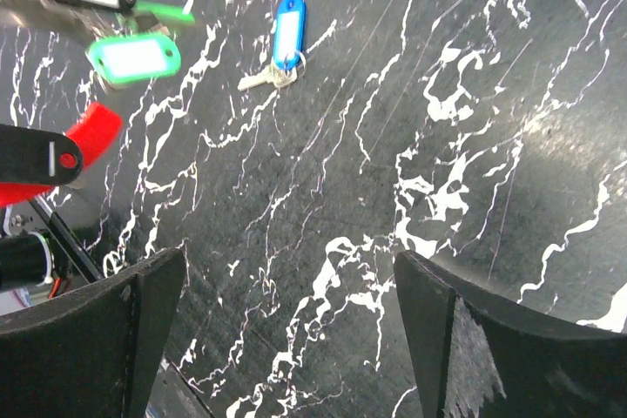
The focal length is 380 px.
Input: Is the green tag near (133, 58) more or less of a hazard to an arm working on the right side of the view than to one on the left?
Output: Less
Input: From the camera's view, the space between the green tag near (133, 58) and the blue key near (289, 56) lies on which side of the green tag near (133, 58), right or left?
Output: Right
